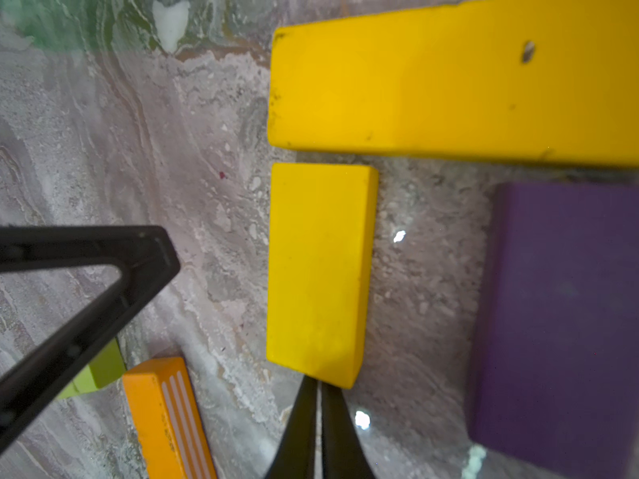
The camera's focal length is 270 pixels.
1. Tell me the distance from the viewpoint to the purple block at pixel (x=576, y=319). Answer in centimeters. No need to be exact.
6 centimetres
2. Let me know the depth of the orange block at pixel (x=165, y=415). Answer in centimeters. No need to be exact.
12 centimetres
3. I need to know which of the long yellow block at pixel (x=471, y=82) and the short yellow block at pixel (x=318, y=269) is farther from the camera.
the short yellow block
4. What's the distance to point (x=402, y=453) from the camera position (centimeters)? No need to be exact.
9 centimetres
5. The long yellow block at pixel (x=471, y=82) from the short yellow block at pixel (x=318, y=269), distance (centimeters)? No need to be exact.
6 centimetres
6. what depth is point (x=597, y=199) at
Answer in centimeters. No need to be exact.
5 centimetres
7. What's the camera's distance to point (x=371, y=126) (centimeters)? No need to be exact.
7 centimetres
